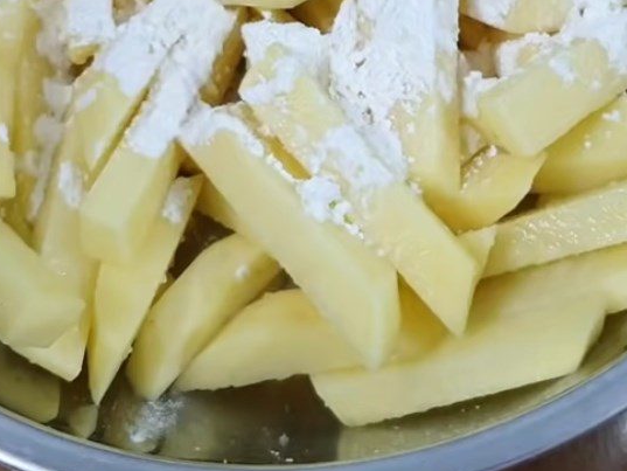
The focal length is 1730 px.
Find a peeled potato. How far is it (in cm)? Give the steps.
Pixel: (468, 364)
Opposite edges: (328, 406), (601, 324)
Span in pixels = sqrt((601 - 328)^2 + (406 - 324)^2) = 285 px
True span: about 6.7 cm
Distance from the camera = focal length * true span / span in pixels = 1730 * 6.7 / 285 = 40.7 cm
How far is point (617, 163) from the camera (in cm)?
43.4
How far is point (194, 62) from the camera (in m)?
0.45
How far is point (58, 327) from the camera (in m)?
0.41
